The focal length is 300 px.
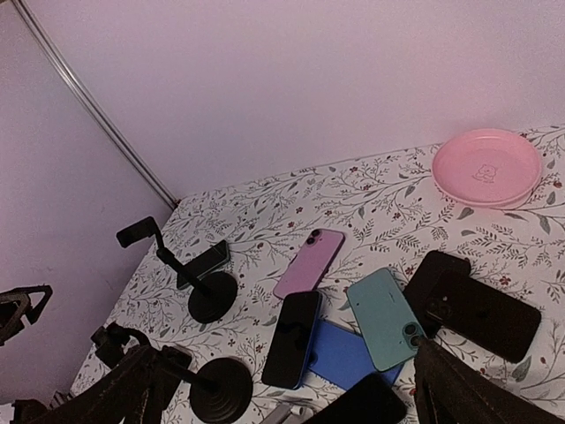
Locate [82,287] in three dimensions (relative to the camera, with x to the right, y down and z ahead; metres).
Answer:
(-0.576, 0.221, 0.710)

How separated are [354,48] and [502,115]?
12.26 inches

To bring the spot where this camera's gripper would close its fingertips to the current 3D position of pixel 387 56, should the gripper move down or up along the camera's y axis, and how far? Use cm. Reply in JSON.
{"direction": "up", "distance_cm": 32.4}

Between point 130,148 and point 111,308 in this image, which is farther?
point 130,148

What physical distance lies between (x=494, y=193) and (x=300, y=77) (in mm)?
413

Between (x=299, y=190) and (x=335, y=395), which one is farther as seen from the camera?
(x=299, y=190)

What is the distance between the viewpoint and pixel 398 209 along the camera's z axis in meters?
0.488

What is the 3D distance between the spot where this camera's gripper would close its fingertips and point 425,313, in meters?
0.294

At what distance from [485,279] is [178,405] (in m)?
0.498

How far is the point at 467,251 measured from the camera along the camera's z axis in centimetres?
36.5

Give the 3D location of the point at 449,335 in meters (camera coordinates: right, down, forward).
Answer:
(0.199, 0.149, 0.302)

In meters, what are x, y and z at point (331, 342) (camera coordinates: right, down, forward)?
(0.063, 0.175, 0.372)

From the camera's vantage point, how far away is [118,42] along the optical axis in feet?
1.956

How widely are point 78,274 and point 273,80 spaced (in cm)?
73.0

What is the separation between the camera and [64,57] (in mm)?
667

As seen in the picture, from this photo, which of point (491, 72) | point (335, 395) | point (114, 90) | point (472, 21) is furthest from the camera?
point (114, 90)

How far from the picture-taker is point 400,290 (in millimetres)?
370

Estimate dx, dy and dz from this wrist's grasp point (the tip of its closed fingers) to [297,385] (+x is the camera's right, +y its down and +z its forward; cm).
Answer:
(1.6, 16.9, 24.3)

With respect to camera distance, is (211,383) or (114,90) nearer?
(211,383)

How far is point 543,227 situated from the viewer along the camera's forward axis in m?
0.314

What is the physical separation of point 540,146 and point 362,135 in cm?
36.8

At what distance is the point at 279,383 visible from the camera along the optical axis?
353 millimetres

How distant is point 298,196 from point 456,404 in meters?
0.599

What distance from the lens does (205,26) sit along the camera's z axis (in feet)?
1.712

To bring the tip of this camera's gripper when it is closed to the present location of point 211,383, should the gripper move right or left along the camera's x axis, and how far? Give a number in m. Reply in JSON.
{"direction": "left", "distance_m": 0.106}

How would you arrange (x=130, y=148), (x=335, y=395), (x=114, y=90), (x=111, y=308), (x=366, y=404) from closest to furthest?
(x=366, y=404) < (x=335, y=395) < (x=114, y=90) < (x=111, y=308) < (x=130, y=148)

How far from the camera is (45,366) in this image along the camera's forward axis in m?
0.560
